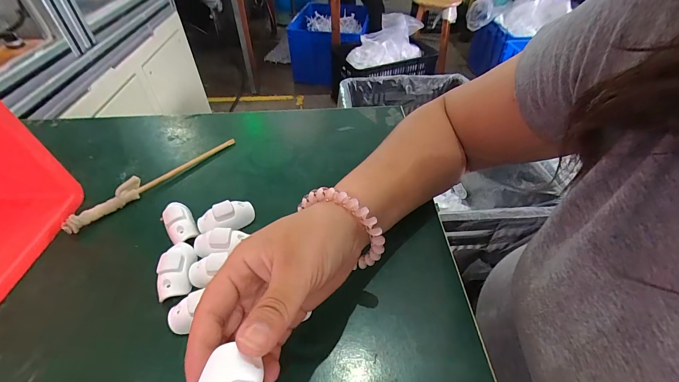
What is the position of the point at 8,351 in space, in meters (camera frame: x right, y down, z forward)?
(-0.253, 0.123, 0.240)

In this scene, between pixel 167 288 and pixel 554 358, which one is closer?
pixel 554 358

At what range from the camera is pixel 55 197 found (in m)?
0.319

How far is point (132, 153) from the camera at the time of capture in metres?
0.409

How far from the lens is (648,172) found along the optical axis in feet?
0.510

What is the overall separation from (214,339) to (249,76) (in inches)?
101.25

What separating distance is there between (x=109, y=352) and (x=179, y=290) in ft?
0.203

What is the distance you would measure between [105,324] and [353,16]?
7.732 feet

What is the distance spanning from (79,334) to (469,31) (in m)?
2.565

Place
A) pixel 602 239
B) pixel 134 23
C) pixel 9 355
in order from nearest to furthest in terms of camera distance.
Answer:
pixel 602 239, pixel 9 355, pixel 134 23

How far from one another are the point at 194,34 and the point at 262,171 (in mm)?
2467

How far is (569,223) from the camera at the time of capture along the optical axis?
7.87 inches

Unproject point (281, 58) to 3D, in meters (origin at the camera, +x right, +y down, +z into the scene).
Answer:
(-0.501, -1.149, 2.714)

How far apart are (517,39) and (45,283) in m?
2.054

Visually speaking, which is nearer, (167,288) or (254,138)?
(167,288)

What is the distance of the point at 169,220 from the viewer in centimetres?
29.2

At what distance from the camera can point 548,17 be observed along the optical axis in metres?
1.841

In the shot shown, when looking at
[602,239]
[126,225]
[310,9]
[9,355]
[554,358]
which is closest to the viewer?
[602,239]

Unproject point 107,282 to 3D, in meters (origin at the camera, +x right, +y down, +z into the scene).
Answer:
(-0.206, 0.081, 0.278)

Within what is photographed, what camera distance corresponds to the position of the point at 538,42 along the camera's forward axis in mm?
231

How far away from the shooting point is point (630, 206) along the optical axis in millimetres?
163

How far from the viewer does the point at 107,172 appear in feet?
1.266

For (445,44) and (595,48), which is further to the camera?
(445,44)
